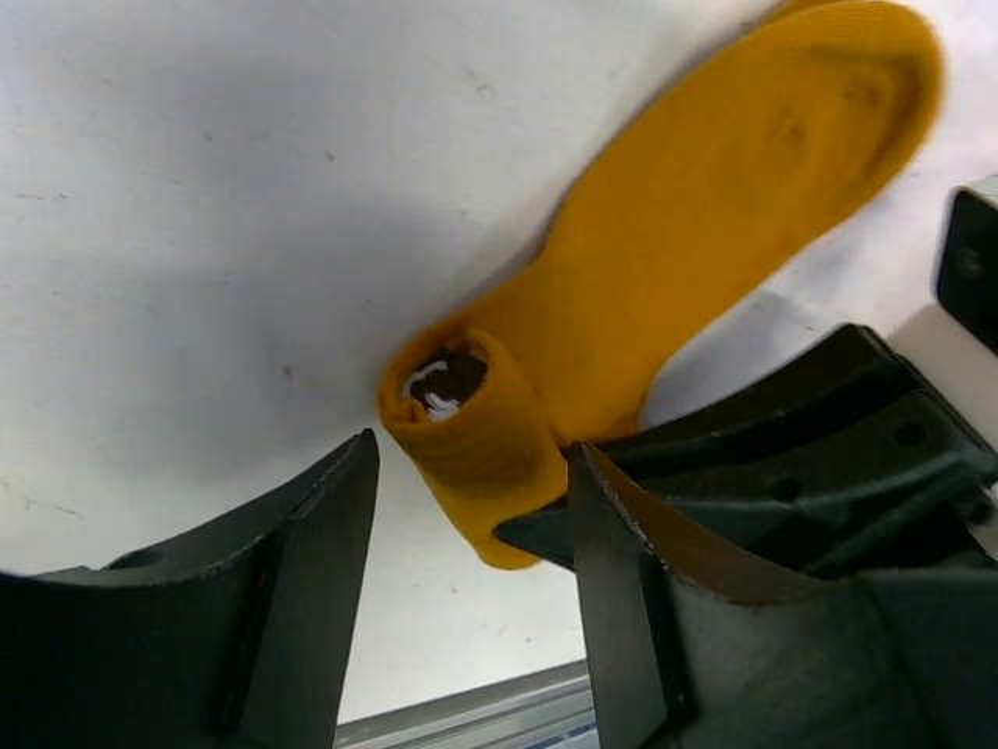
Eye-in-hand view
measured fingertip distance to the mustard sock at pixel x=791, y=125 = 5.2 inches
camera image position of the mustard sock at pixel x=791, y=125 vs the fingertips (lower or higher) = higher
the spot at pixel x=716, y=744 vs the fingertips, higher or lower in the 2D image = lower
